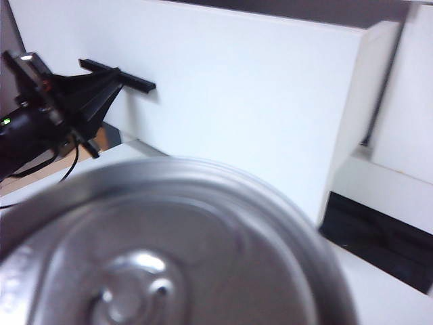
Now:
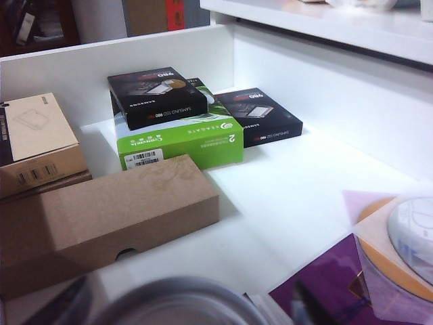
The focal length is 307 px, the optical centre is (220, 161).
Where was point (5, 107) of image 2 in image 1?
out of view
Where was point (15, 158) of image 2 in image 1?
out of view
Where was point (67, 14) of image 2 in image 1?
out of view
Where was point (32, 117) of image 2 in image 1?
out of view
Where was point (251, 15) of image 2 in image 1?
out of view
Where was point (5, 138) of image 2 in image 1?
out of view
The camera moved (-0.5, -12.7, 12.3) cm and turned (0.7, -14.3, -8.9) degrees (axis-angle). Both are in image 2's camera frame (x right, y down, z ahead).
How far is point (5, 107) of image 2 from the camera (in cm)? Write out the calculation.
In image 1: out of view, so can't triangulate
Depth by eye ≈ 37.2 cm
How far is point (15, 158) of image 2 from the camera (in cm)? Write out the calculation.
In image 1: out of view, so can't triangulate
Depth by eye ≈ 28.0 cm
